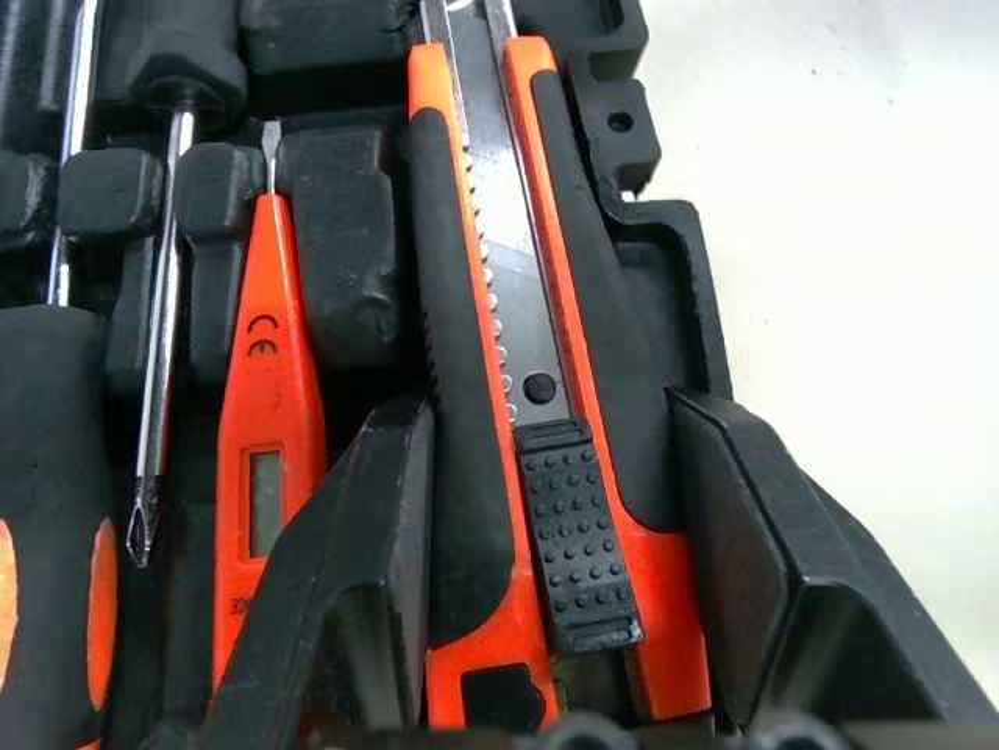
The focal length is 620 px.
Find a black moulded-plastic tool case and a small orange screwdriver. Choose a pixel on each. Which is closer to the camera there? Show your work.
Black moulded-plastic tool case: at (814, 632), depth ~ 6.2 cm
Small orange screwdriver: at (272, 430), depth ~ 9.8 cm
Comparison: 6.2 < 9.8
Closer: black moulded-plastic tool case
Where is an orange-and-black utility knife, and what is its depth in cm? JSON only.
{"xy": [564, 582], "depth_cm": 8.5}
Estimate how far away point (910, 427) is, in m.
0.122
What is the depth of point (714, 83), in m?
0.149
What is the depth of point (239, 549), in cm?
9.2
